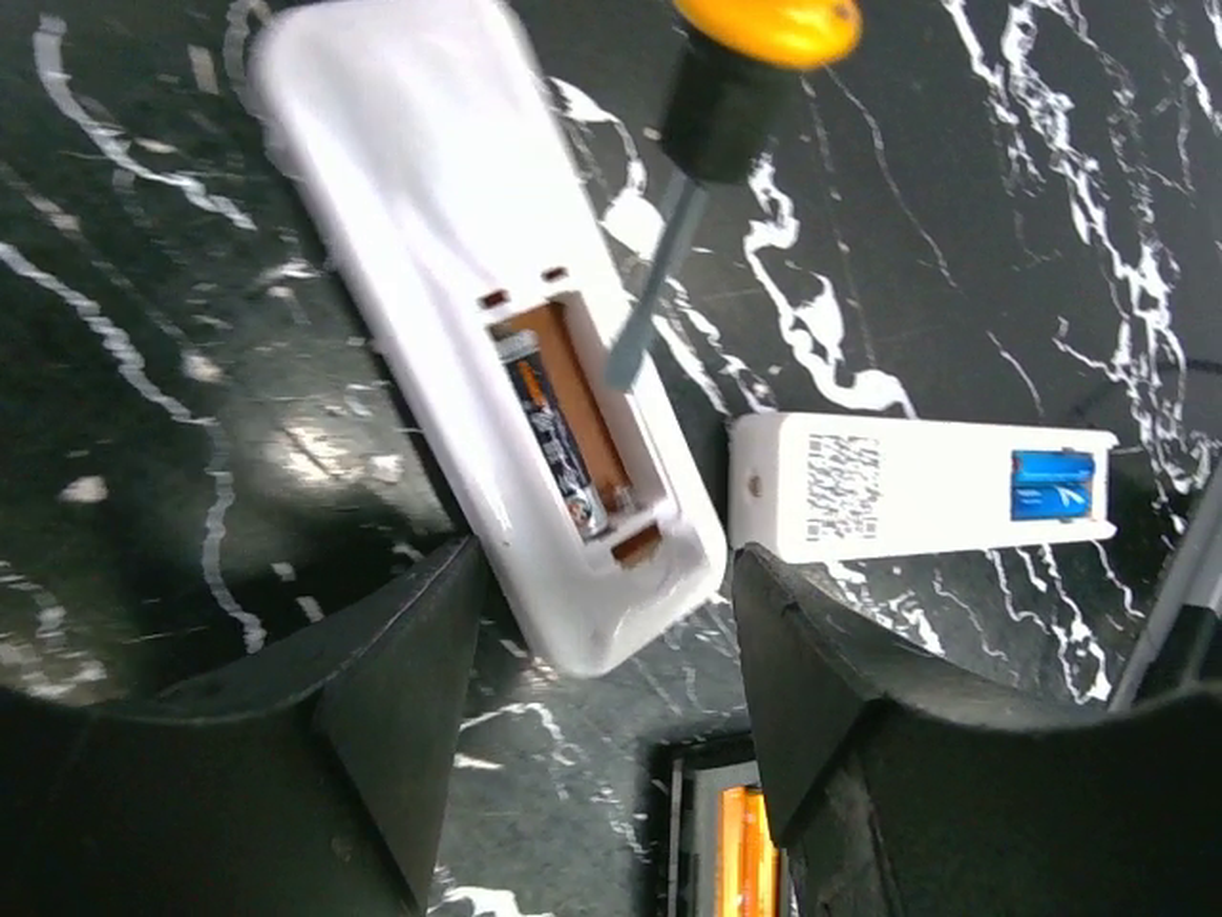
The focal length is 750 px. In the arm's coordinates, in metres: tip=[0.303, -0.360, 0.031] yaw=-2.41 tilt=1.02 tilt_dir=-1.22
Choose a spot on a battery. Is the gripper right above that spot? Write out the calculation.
Battery: pixel (520, 348)
Spot straight below the gripper: (604, 562)
Error right in the image ≈ -0.018 m
Error up in the image ≈ 0.041 m
Image right, in the arm's axes = (cos(yaw), sin(yaw)) = (cos(-2.41), sin(-2.41)) = (-0.744, -0.668)
Image up, in the arm's axes = (-sin(yaw), cos(yaw)) = (0.668, -0.744)
Move = error right · image right + error up · image up = -0.018 · (-0.744, -0.668) + 0.041 · (0.668, -0.744) = (0.041, -0.018) m
Goal = tip + move = (0.303, -0.360) + (0.041, -0.018) = (0.344, -0.378) m
Distance to move = √(0.041² + (-0.018)²) = 0.045 m
Lined up (within 0.02 m)? 0.045 ≥ 0.02, so no
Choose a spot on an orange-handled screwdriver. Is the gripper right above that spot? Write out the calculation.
Orange-handled screwdriver: pixel (749, 48)
Spot straight below the gripper: (604, 562)
Error right in the image ≈ -0.030 m (measured in the arm's xy plane; from this camera angle, the point appears right of the landing spot)
Error up in the image ≈ 0.055 m
Image right, in the arm's axes = (cos(yaw), sin(yaw)) = (cos(-2.41), sin(-2.41)) = (-0.744, -0.668)
Image up, in the arm's axes = (-sin(yaw), cos(yaw)) = (0.668, -0.744)
Move = error right · image right + error up · image up = -0.030 · (-0.744, -0.668) + 0.055 · (0.668, -0.744) = (0.059, -0.021) m
Goal = tip + move = (0.303, -0.360) + (0.059, -0.021) = (0.362, -0.381) m
Distance to move = √(0.059² + (-0.021)²) = 0.063 m
Lined up (within 0.02 m)? 0.063 ≥ 0.02, so no
